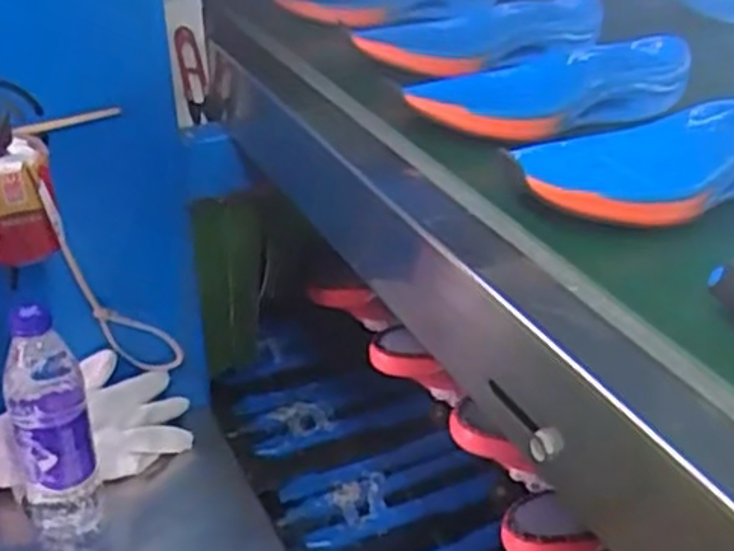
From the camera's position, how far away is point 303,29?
0.854 m

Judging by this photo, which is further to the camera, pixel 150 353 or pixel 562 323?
pixel 150 353

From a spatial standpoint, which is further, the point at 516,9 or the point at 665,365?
the point at 516,9

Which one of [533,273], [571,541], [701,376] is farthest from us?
[571,541]

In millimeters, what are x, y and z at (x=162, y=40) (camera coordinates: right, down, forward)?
(-183, -211, 802)

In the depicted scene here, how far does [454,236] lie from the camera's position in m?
0.507

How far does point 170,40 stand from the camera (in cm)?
79.9

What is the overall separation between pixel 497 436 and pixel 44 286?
422mm

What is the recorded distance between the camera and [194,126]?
2.763ft

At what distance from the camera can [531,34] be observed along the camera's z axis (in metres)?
0.733

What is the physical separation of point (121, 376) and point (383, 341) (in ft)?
0.862

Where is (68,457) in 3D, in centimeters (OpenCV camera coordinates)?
(-25.1, 15.3, 75.3)

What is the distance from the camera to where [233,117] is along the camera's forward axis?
32.28 inches

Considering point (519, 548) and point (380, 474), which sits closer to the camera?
point (519, 548)

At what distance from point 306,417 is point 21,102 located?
1.453ft

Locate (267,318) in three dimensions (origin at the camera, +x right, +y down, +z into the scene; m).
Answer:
(-0.118, 0.051, 1.059)

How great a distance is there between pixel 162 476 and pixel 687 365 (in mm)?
618

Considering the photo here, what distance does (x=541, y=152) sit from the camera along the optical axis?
0.545m

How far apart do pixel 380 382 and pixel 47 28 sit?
50.9 centimetres

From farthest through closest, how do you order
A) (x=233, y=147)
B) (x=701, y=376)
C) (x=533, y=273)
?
(x=233, y=147) > (x=533, y=273) > (x=701, y=376)

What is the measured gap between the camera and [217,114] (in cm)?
83.6

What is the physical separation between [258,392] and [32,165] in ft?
1.350

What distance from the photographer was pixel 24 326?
707 millimetres
